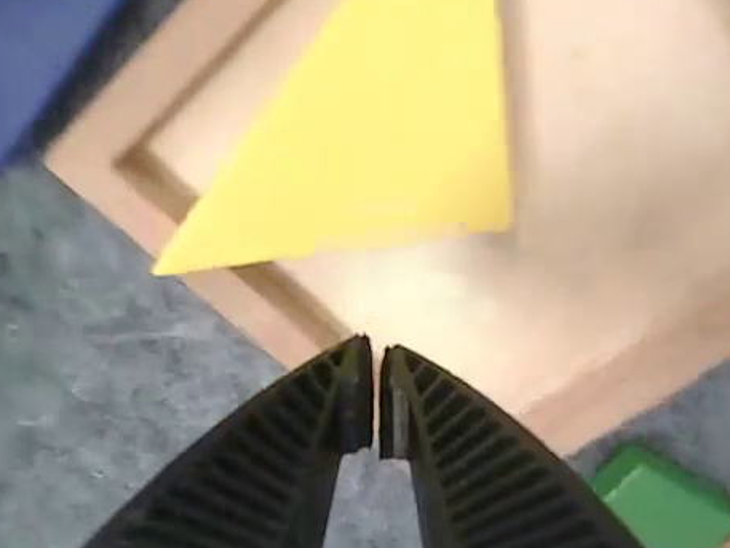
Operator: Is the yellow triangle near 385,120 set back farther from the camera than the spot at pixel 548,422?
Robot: Nope
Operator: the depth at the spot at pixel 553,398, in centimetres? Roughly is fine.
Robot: 16
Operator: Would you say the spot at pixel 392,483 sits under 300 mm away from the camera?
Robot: Yep
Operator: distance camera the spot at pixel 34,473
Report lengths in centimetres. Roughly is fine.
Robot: 19
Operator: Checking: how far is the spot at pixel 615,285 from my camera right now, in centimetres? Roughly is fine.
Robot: 15
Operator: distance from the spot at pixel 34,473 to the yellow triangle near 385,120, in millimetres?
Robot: 137
